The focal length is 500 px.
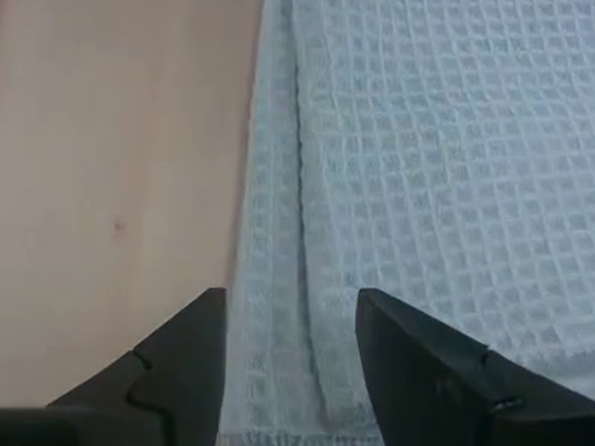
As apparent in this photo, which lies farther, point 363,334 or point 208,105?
point 208,105

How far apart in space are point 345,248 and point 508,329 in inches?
2.15

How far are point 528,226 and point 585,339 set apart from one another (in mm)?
38

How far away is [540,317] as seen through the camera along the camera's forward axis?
15.9cm

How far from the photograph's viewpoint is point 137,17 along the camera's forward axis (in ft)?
0.534

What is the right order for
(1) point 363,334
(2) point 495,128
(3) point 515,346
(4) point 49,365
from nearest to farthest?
(1) point 363,334
(4) point 49,365
(3) point 515,346
(2) point 495,128

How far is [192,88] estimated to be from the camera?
0.162 metres

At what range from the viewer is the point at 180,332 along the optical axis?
7.8cm

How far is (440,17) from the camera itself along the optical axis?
18.4 centimetres

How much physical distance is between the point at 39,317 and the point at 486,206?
0.142 m

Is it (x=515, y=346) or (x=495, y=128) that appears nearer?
(x=515, y=346)

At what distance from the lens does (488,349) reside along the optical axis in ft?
0.253

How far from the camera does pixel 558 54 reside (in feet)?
0.628

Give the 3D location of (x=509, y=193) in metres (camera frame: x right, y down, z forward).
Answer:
(0.069, -0.010, 0.170)

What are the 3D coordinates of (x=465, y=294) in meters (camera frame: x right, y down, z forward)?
(0.050, 0.022, 0.156)

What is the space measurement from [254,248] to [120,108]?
2.47 inches

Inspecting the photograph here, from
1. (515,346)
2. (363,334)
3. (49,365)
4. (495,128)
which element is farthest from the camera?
(495,128)

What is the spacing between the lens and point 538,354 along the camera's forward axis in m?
0.155

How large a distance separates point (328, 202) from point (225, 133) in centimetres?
4.1

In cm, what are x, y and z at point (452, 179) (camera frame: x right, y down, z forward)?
(5.0, -1.4, 16.6)

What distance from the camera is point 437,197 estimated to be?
0.163 m

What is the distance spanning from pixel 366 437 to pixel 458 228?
0.228 ft

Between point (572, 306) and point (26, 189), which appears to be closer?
point (26, 189)
